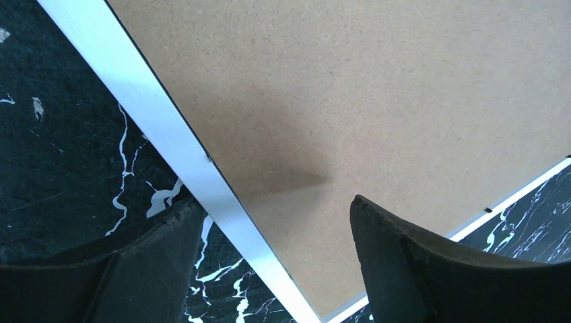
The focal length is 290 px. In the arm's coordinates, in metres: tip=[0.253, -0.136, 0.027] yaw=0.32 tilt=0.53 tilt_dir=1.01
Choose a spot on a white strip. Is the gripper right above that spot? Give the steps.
White strip: pixel (84, 18)
Going straight down, the gripper lands at: (271, 192)
Offset right in the image ≈ -0.061 m
Offset up in the image ≈ 0.085 m
Image right, in the arm's axes = (cos(yaw), sin(yaw)) = (cos(0.32), sin(0.32)) = (0.949, 0.315)
Image up, in the arm's axes = (-sin(yaw), cos(yaw)) = (-0.315, 0.949)
Move = offset right × image right + offset up × image up = -0.061 × (0.949, 0.315) + 0.085 × (-0.315, 0.949) = (-0.085, 0.061) m
Goal = tip + move = (0.253, -0.136) + (-0.085, 0.061) = (0.168, -0.075) m
Length of the move = √((-0.085)² + 0.061²) = 0.105 m
Lined up (within 0.02 m)? 0.105 ≥ 0.02, so no
